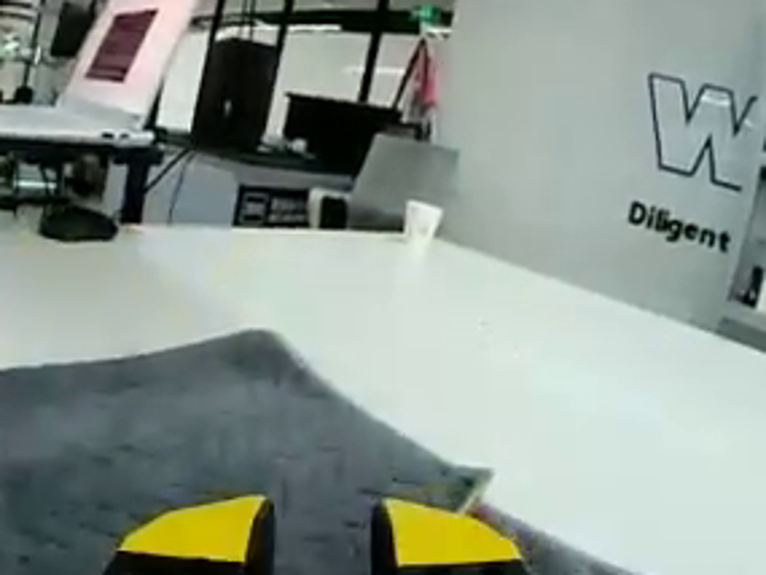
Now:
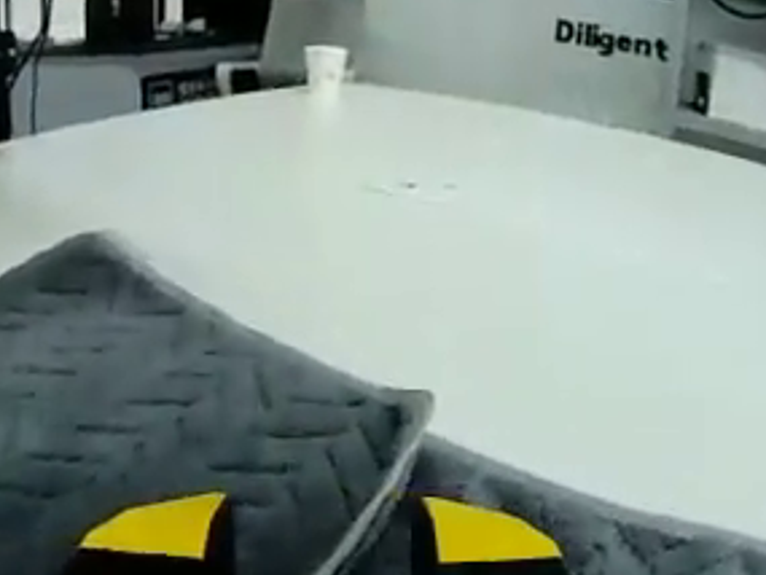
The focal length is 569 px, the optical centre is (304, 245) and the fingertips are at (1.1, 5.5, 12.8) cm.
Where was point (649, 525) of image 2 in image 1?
[612, 571]
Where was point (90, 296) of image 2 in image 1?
[262, 375]
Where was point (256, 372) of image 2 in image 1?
[382, 444]
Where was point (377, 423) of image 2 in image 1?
[454, 487]
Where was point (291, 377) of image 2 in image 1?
[406, 451]
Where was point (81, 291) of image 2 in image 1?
[257, 370]
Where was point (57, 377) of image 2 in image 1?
[248, 423]
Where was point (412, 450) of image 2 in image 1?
[467, 506]
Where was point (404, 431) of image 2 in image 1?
[468, 494]
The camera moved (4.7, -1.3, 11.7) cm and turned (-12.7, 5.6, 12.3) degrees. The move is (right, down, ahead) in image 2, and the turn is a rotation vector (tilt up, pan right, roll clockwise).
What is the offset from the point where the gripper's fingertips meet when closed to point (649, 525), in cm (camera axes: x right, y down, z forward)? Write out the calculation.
In image 1: (612, 571)
Lens distortion: too large to triangulate
Depth ~ 13.7 cm
Right of the camera ~ 10.7 cm
Down from the camera ~ 8.7 cm
Offset = (right, down, depth) - fingertips = (10.7, 8.7, 13.7) - (1.1, 5.5, 12.8) = (9.6, 3.2, 0.9) cm
Between the fingers? no
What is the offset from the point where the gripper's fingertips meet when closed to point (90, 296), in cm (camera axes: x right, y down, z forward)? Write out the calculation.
In image 1: (262, 375)
Lens distortion: too large to triangulate
Depth ~ 24.9 cm
Right of the camera ~ -9.9 cm
Down from the camera ~ 2.4 cm
Offset = (right, down, depth) - fingertips = (-9.9, 2.4, 24.9) - (1.1, 5.5, 12.8) = (-11.0, -3.1, 12.1) cm
Between the fingers? no
